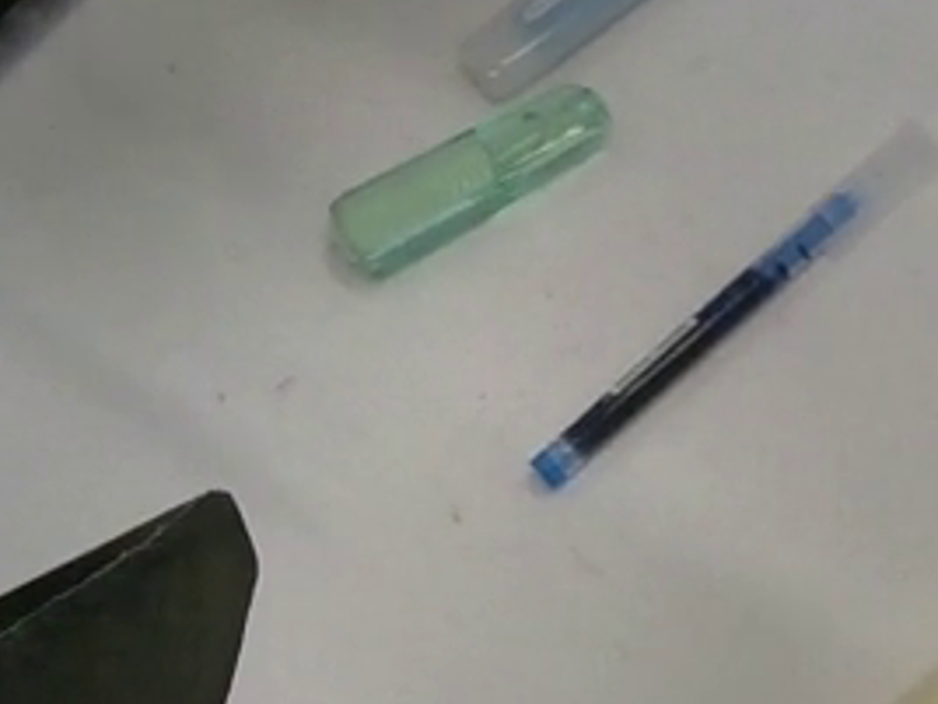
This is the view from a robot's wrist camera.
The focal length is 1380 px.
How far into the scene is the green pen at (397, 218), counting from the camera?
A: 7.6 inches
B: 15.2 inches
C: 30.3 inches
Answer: B
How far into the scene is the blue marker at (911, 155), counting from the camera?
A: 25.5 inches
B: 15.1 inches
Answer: B
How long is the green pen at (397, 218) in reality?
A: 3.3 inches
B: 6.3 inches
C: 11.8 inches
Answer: A
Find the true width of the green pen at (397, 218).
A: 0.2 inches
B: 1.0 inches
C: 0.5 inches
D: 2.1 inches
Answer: B
